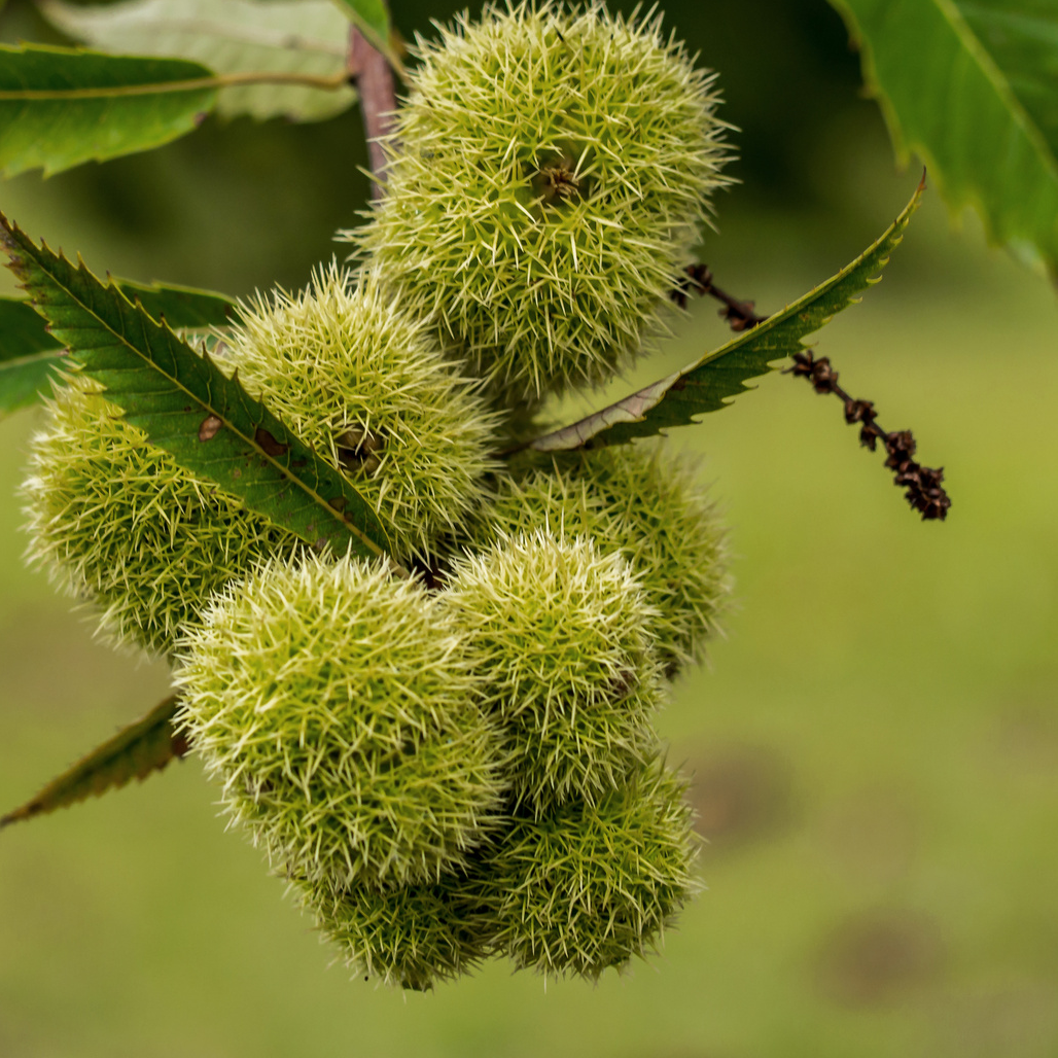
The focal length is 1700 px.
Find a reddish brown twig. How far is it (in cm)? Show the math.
Pixel: (825, 383)
Edge pixels: (684, 268), (950, 503)
Size in pixels = √((950 - 684)² + (503 - 268)²) = 355 px
Actual size ≈ 5.5 cm
Depth = focal length · actual size / size in pixels = 1700 · 5.5 / 355 = 26.3 cm
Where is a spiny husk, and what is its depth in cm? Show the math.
Pixel: (548, 187)
Edge pixels: (493, 389), (598, 1)
Size in pixels = √((598 - 493)² + (389 - 1)²) = 402 px
Actual size ≈ 6.2 cm
Depth = focal length · actual size / size in pixels = 1700 · 6.2 / 402 = 26.2 cm
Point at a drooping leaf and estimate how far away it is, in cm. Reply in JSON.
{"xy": [187, 402], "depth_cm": 24.1}
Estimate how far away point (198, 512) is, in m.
0.250
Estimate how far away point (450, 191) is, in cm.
26.1
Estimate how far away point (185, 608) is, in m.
0.252
